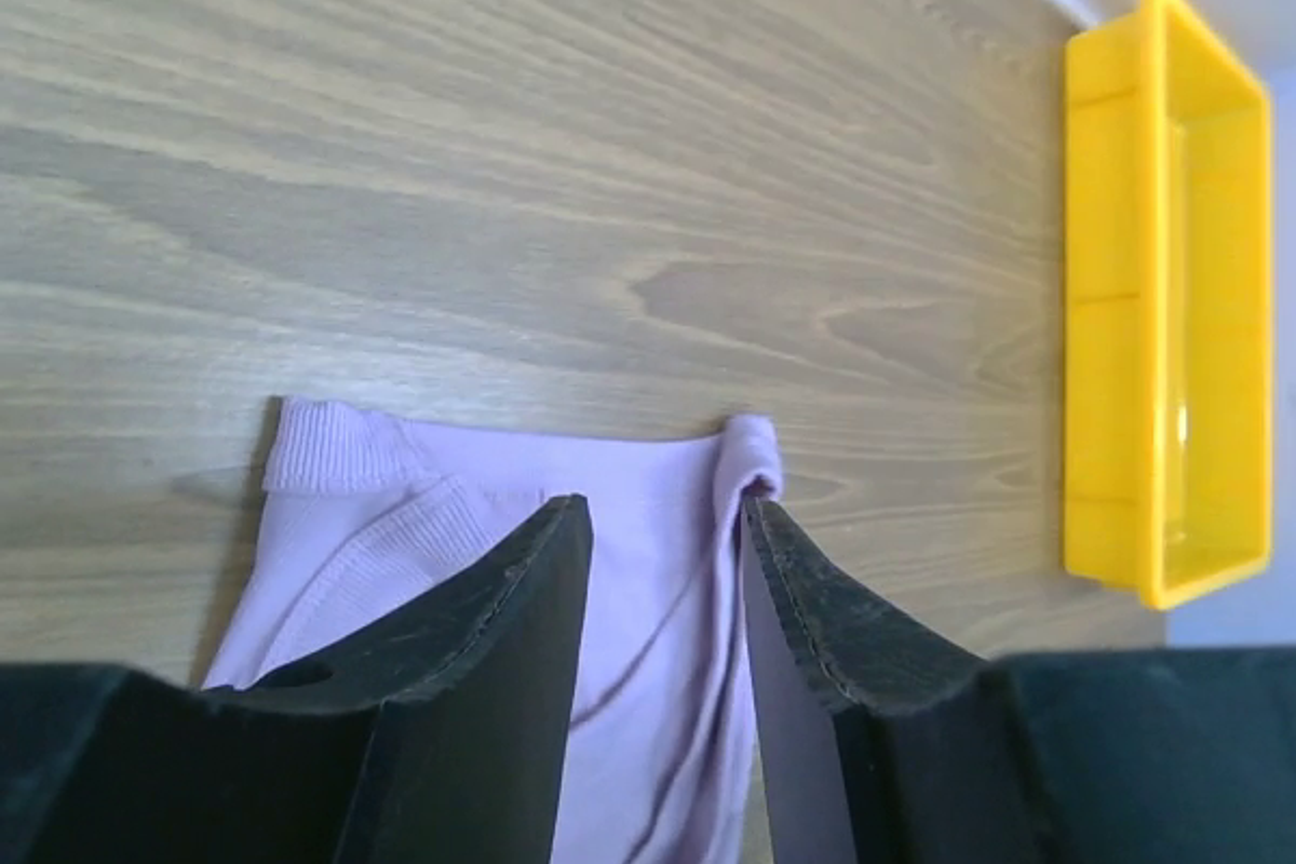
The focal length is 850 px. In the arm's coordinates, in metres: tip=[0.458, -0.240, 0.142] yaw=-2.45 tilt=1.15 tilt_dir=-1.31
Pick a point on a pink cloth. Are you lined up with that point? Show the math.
Pink cloth: at (385, 502)
Where the gripper would land, going straight down: (381, 508)
Offset right in the picture ≈ 0.001 m
Offset up in the picture ≈ 0.002 m
Picture right, in the arm's axes = (cos(yaw), sin(yaw)) = (cos(-2.45), sin(-2.45)) = (-0.770, -0.638)
Picture up, in the arm's axes = (-sin(yaw), cos(yaw)) = (0.638, -0.770)
Move = offset right × picture right + offset up × picture up = 0.001 × (-0.770, -0.638) + 0.002 × (0.638, -0.770) = (0.001, -0.002) m
Target = tip + move = (0.458, -0.240) + (0.001, -0.002) = (0.459, -0.242) m
Length of the move = √(0.001² + (-0.002)²) = 0.002 m
Lined up (within 0.02 m)? 0.002 < 0.02, so yes
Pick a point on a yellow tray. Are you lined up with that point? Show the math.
Yellow tray: at (1130, 469)
Where the gripper would land, going straight down: (381, 508)
Offset right in the picture ≈ 0.427 m
Offset up in the picture ≈ 0.018 m
Picture right, in the arm's axes = (cos(yaw), sin(yaw)) = (cos(-2.45), sin(-2.45)) = (-0.770, -0.638)
Picture up, in the arm's axes = (-sin(yaw), cos(yaw)) = (0.638, -0.770)
Move = offset right × picture right + offset up × picture up = 0.427 × (-0.770, -0.638) + 0.018 × (0.638, -0.770) = (-0.317, -0.286) m
Target = tip + move = (0.458, -0.240) + (-0.317, -0.286) = (0.141, -0.526) m
Length of the move = √((-0.317)² + (-0.286)²) = 0.427 m
Lined up (within 0.02 m)? 0.427 ≥ 0.02, so no
